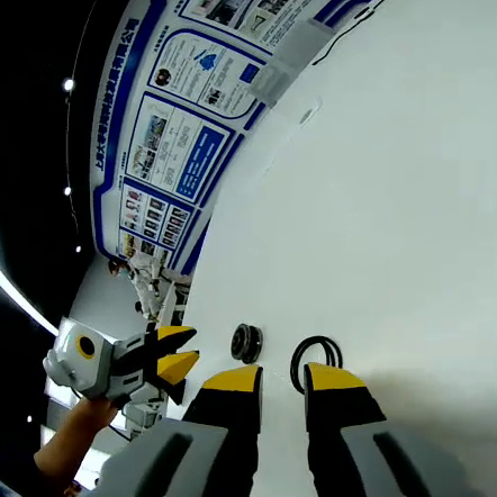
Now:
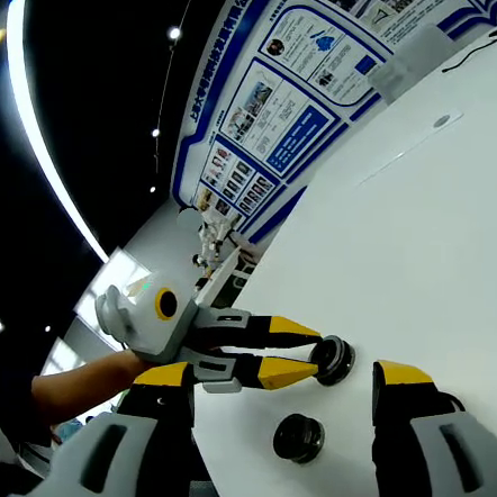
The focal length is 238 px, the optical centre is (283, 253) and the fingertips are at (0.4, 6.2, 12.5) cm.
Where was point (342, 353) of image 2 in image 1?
[249, 335]
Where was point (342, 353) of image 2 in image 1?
[249, 334]
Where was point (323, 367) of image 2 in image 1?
[239, 350]
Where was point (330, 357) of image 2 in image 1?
[241, 340]
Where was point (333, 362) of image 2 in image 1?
[244, 343]
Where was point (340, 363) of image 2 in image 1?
[250, 343]
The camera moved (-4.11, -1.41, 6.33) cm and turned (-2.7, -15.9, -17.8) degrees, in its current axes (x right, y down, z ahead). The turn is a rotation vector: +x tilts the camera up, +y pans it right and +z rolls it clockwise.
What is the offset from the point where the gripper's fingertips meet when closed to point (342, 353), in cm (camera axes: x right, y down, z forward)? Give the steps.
In image 1: (249, 335)
Lens distortion: too large to triangulate
Depth by eye ~ 17.9 cm
Right of the camera ~ 4.8 cm
Down from the camera ~ 8.2 cm
Offset = (right, down, depth) - fingertips = (4.8, 8.2, 17.9) - (0.4, 6.2, 12.5) = (4.4, 2.0, 5.4) cm
Between the fingers? no
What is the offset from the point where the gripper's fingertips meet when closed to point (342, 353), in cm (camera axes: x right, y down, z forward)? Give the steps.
In image 1: (249, 334)
Lens distortion: too large to triangulate
Depth by eye ~ 17.9 cm
Right of the camera ~ 4.9 cm
Down from the camera ~ 8.2 cm
Offset = (right, down, depth) - fingertips = (4.9, 8.2, 17.9) - (0.4, 6.2, 12.5) = (4.5, 2.0, 5.4) cm
Between the fingers? no
